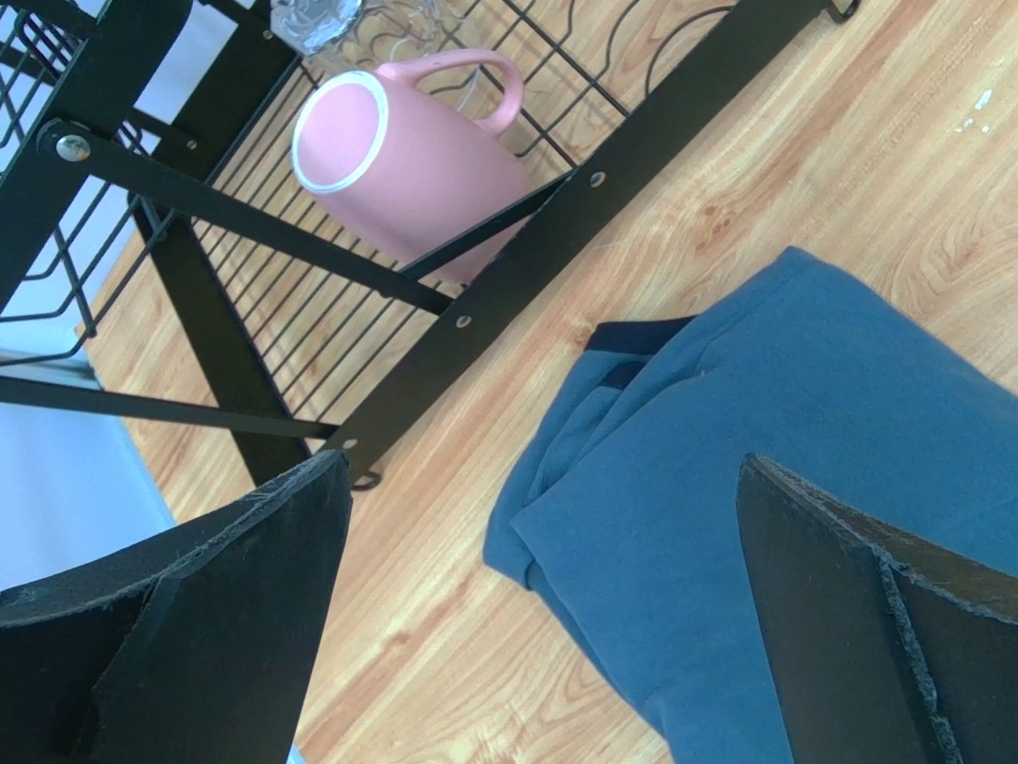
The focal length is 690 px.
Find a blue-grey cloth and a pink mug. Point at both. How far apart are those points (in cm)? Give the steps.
Blue-grey cloth: at (803, 378), depth ≈ 28.2 cm
Pink mug: at (406, 171), depth ≈ 30.5 cm
Difference across the image ≈ 19.1 cm
Depth difference = 30.5 - 28.2 = 2.3 cm
Straight-line distance = sqrt(difference across the image^2 + depth difference^2) = sqrt(19.1^2 + 2.3^2) = 19.2 cm
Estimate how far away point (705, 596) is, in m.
0.29
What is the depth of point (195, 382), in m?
0.54
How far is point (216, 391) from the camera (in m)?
0.42
